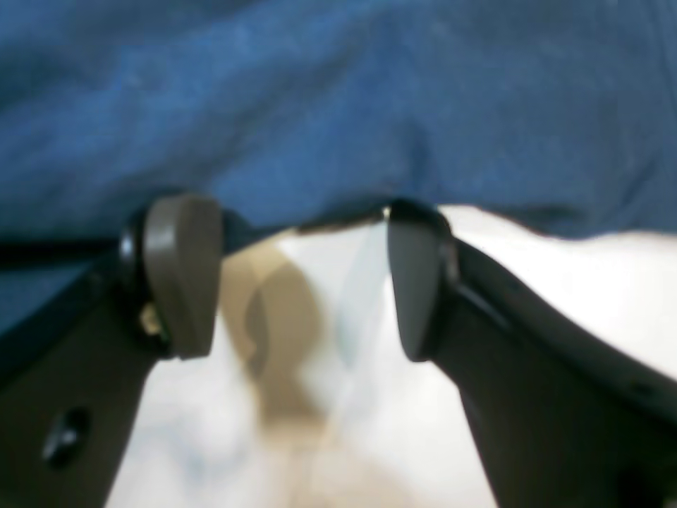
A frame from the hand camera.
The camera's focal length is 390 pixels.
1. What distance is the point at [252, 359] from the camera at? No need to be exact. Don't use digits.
twelve centimetres
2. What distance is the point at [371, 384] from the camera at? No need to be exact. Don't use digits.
twelve centimetres
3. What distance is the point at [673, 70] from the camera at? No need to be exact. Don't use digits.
twelve centimetres
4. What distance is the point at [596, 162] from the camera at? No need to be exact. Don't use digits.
twelve centimetres
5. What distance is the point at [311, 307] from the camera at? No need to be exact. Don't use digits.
twelve centimetres
